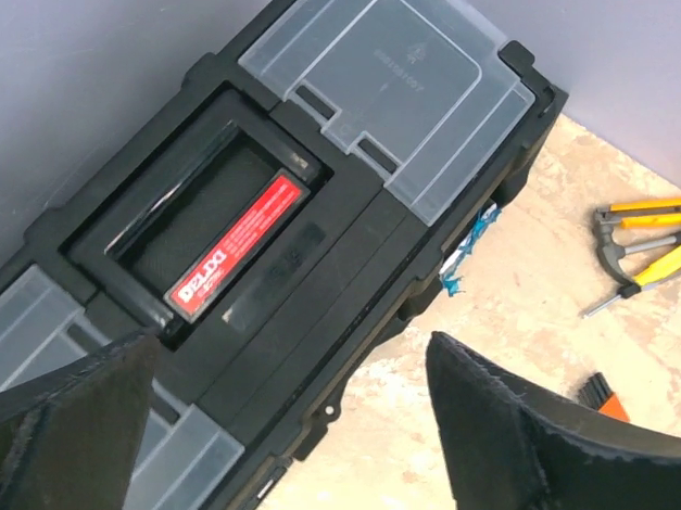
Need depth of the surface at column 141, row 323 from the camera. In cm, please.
Around 22.7 cm.
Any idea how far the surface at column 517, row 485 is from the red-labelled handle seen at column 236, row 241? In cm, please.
18.5 cm or so.
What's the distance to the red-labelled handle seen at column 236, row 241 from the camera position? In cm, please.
Somewhere near 24.1 cm.
